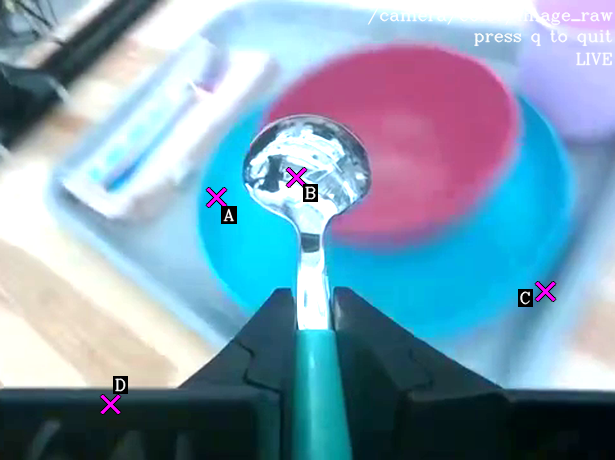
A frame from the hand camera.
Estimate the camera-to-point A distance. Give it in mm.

327 millimetres

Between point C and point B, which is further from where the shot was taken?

Point C

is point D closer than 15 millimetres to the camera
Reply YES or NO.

NO

